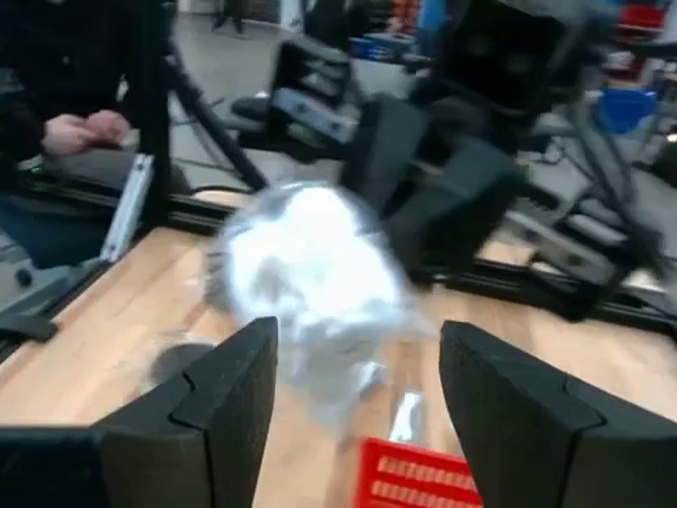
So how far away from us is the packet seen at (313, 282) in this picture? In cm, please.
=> 12.4
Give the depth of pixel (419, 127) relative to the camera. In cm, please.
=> 18.8
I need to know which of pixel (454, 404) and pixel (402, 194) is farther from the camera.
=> pixel (402, 194)
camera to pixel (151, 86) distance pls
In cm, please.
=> 56.1
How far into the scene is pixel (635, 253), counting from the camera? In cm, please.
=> 18.7
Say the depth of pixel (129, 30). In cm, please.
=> 53.6
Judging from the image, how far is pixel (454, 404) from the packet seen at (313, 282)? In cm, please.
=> 4.8
